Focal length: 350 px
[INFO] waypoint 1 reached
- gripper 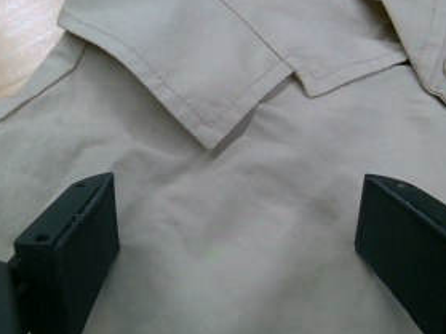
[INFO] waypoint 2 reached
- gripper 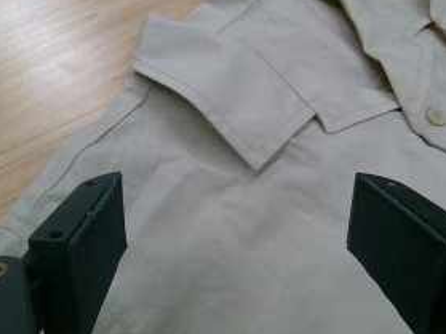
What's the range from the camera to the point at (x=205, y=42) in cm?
~17.0 centimeters
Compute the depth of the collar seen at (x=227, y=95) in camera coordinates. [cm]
~15.5 centimeters
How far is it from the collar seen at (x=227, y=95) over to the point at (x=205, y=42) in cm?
~3.4 centimeters
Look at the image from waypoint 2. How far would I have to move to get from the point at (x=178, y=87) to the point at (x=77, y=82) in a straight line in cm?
~6.4 centimeters
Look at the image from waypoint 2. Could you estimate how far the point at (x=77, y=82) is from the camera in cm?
~18.2 centimeters
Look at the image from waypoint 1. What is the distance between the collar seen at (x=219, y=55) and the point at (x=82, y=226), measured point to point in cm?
~7.5 centimeters
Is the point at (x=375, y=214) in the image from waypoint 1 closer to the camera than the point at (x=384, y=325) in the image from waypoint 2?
yes
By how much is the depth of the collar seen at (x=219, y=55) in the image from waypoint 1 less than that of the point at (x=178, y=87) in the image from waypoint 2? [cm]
3.7 centimeters
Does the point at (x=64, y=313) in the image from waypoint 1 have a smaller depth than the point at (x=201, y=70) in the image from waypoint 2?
yes
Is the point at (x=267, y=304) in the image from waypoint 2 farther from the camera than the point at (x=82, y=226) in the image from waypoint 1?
yes
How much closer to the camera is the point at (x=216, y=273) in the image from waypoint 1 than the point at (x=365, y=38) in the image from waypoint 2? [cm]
10.2 centimeters
